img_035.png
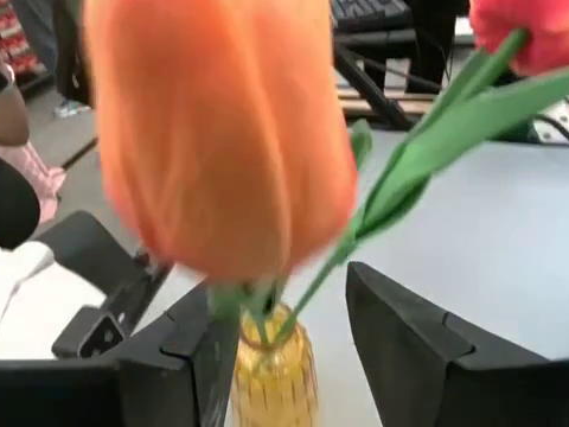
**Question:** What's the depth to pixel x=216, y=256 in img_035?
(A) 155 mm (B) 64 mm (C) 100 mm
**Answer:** B

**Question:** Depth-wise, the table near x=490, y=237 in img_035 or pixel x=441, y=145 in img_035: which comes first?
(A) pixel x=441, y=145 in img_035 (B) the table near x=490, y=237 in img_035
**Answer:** A

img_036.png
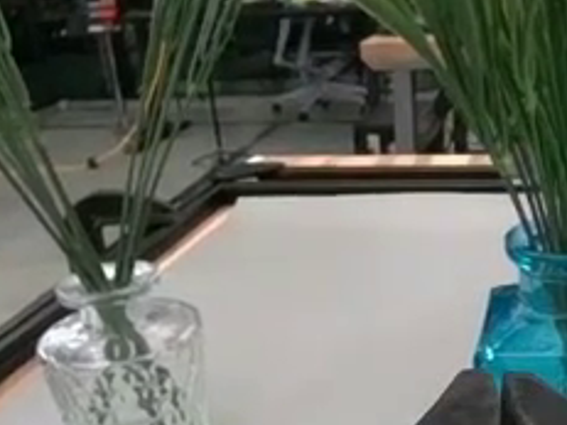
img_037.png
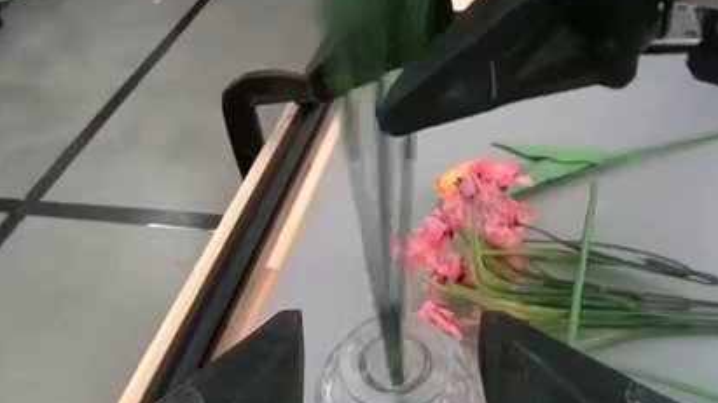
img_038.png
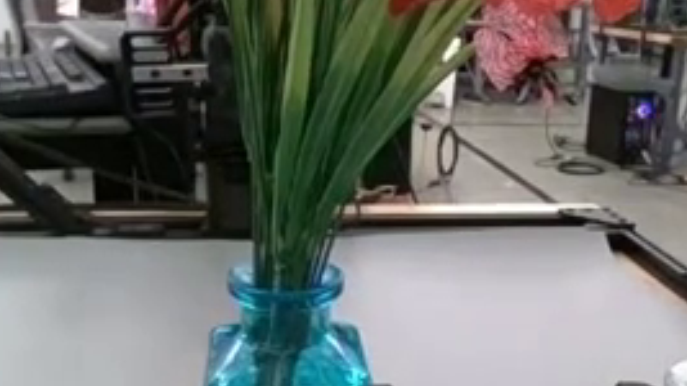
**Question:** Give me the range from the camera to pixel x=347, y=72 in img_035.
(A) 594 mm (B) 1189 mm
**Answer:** A

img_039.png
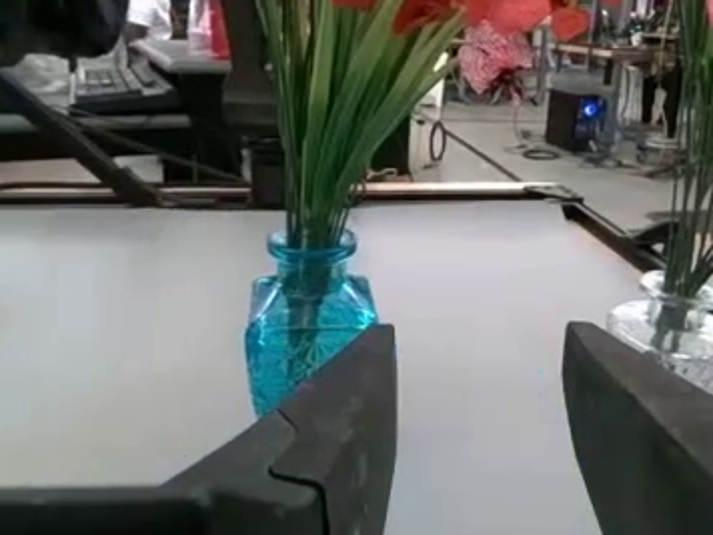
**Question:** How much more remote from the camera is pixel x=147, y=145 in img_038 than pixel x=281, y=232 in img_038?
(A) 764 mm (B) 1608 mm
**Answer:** A

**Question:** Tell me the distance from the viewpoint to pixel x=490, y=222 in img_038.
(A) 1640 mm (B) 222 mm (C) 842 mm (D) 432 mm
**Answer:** C

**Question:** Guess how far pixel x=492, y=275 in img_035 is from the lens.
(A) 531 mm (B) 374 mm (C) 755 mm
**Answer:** B

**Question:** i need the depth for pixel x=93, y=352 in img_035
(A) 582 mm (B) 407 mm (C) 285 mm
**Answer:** C

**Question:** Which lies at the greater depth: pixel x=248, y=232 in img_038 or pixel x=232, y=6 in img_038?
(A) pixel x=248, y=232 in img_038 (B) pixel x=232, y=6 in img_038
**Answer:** A

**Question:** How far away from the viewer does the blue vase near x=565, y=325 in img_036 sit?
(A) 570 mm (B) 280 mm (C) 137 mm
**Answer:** B

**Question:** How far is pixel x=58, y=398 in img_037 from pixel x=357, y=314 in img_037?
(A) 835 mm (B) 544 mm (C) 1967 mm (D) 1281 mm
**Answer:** D

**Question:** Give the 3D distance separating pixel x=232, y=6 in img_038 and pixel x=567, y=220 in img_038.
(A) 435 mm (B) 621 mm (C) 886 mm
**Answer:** B

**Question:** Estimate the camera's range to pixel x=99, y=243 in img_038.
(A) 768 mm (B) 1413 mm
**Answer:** A

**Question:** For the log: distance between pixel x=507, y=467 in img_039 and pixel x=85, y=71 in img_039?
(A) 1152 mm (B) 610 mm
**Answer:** A

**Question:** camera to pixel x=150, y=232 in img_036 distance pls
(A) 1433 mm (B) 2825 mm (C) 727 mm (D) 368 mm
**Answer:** C

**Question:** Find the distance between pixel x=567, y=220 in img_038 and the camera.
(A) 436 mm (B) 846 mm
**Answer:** B

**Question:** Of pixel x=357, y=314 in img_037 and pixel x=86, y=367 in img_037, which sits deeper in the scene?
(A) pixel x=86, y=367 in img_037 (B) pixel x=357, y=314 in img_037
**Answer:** A

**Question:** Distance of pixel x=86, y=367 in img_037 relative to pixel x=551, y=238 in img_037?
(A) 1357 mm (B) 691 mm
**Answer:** A

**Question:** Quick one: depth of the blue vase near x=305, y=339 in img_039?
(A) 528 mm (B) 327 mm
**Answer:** B

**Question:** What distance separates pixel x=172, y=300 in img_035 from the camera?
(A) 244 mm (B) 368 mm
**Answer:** B

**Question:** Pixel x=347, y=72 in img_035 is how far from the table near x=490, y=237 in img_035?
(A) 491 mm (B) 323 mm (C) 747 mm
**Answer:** B

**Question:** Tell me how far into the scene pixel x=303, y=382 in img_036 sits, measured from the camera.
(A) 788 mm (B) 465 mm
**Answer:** B

